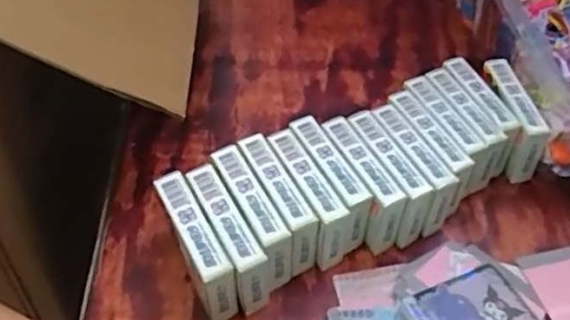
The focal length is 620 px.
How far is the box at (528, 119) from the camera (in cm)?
55.9
